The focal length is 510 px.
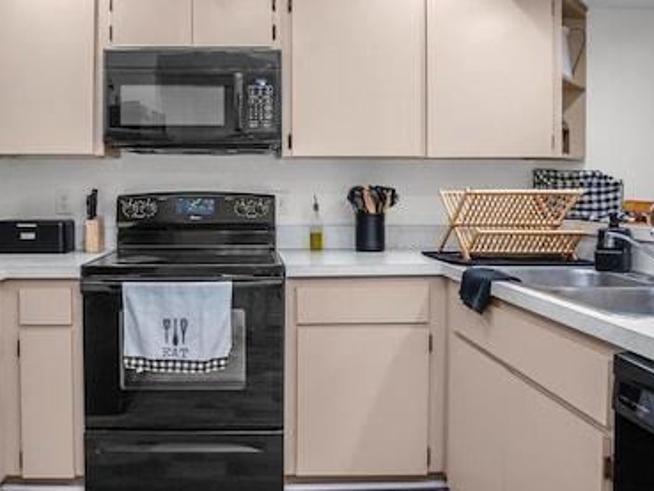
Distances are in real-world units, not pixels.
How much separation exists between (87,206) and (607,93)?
8.55 feet

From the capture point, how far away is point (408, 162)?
2579mm

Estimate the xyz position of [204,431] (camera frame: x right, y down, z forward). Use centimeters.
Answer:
(-46, 68, 193)

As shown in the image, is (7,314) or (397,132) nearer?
(7,314)

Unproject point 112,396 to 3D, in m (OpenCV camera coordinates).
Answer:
(-0.80, 0.56, 1.87)

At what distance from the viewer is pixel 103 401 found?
6.13ft

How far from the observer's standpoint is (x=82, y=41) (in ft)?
6.50

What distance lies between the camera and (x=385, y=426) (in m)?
2.09

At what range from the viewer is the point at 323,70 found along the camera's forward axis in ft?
7.09

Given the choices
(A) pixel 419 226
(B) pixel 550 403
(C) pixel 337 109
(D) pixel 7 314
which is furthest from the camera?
(A) pixel 419 226

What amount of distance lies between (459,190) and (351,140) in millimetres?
702

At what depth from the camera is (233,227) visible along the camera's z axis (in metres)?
2.34

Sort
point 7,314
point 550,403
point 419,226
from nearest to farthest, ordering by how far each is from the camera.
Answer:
point 550,403 < point 7,314 < point 419,226

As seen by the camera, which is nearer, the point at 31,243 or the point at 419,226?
the point at 31,243

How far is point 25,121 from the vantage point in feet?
6.53

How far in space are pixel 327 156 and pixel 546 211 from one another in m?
0.91

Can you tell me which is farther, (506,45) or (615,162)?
(615,162)

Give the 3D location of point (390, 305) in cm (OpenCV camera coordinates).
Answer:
(23, 22, 205)

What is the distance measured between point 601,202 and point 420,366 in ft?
4.16

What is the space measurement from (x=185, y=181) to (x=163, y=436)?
1.12 meters

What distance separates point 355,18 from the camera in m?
2.16

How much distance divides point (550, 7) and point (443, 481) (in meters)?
2.02

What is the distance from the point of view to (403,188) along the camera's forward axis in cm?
259
